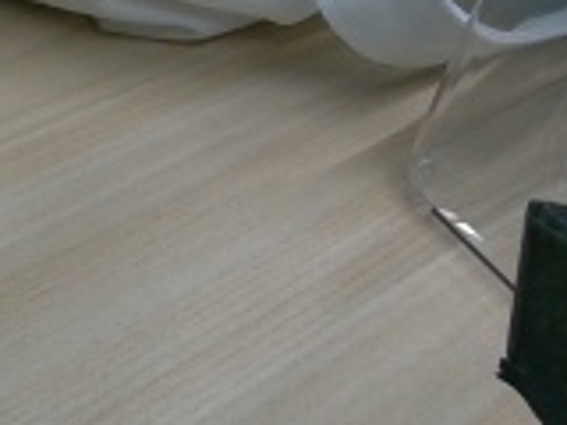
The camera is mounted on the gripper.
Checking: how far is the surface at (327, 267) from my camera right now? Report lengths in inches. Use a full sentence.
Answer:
Relative to the camera, the surface at (327, 267) sits at a depth of 7.1 inches.
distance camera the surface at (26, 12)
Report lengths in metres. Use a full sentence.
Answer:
The estimated depth of the surface at (26, 12) from the camera is 0.217 metres.
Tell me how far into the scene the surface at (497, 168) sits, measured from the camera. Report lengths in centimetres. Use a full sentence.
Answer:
The estimated depth of the surface at (497, 168) from the camera is 17.5 centimetres.
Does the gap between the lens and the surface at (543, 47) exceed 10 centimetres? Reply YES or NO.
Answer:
YES.
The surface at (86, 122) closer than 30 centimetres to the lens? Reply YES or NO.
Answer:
YES.
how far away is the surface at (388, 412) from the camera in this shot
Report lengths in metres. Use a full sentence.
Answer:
The estimated depth of the surface at (388, 412) from the camera is 0.161 metres.
